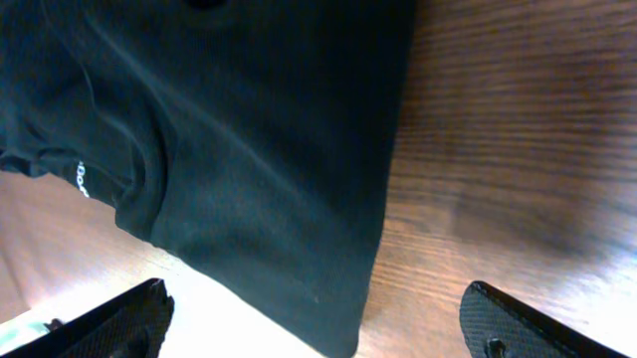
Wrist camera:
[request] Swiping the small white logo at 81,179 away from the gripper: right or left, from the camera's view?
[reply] Left
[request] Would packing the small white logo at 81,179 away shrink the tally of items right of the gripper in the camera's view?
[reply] No
